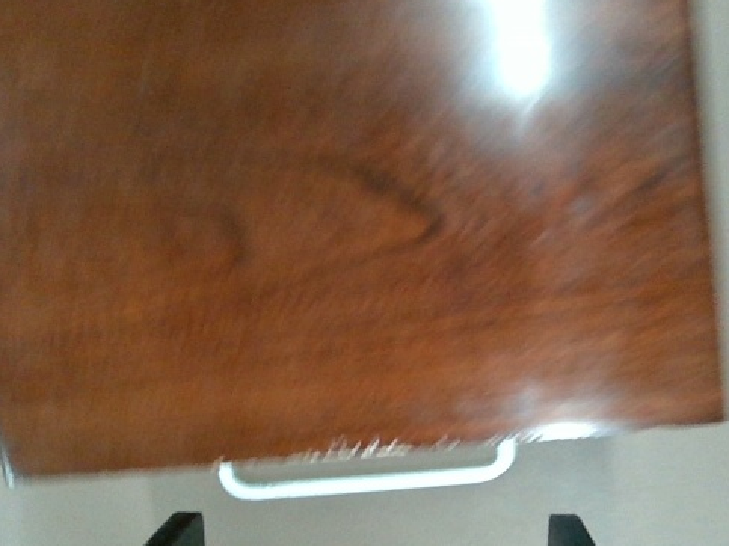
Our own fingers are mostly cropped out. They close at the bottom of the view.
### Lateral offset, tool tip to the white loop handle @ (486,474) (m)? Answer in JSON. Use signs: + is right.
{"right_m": 0.070}

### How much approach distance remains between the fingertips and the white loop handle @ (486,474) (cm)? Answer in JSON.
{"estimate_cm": 30.3}

